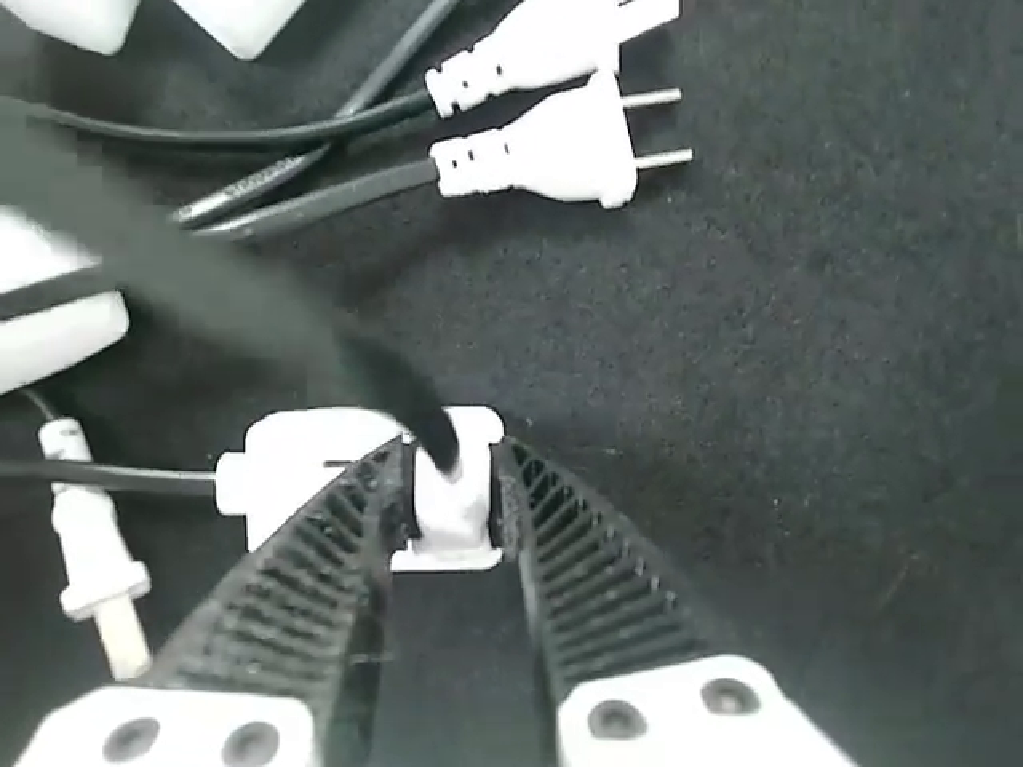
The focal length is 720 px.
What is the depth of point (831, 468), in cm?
15.1
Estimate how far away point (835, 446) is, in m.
0.15
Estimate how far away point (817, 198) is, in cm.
14.7
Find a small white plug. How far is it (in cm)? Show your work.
Location: (566, 152)
Edge pixels: (542, 102), (586, 199)
Size in pixels = √((586 - 542)² + (199 - 102)²) = 107 px
Physical size ≈ 2.0 cm
Distance = focal length × physical size / size in pixels = 720 × 2.0 / 107 = 13.5 cm
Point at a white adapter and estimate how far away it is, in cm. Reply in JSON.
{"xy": [48, 342], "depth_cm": 13.6}
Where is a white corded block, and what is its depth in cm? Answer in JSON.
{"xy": [93, 24], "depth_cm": 14.0}
